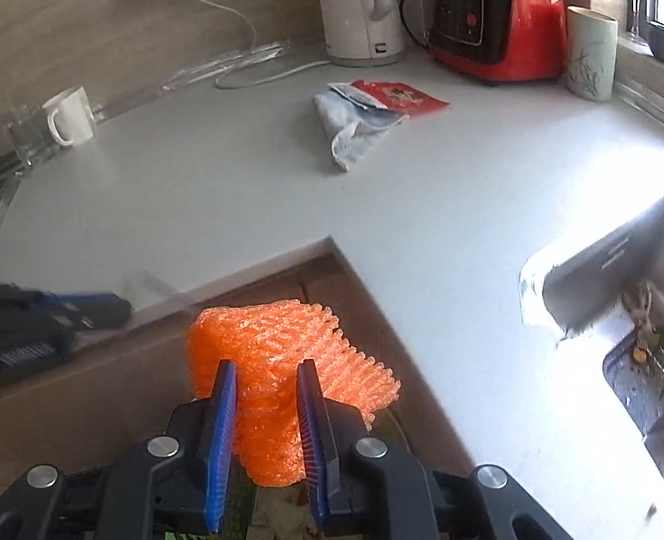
Question: Distance from pixel (141, 85) to pixel (157, 268) (centimetres)?
Answer: 55.3

Question: Work out how far pixel (156, 460) is from pixel (140, 198). Report lengths in centimetres.
Answer: 41.9

Question: What's the distance between pixel (252, 205) and pixel (66, 487) (centimetres)?
Answer: 33.8

Question: How far back from the lens is pixel (66, 487) (centimetres)?
Answer: 5.5

Question: the camera and pixel (140, 198) more than 20 cm apart? Reply YES or NO.
Answer: YES

Question: Determine whether pixel (157, 268) is positioned at a distance of less than 80 cm from the camera. Reply YES or NO.
Answer: YES

Question: I'd like the distance from the camera to pixel (252, 205). Report lengths in centimetres.
Answer: 37.5

Question: Estimate depth: pixel (156, 460). Report lengths in centimetres.
Answer: 6.6

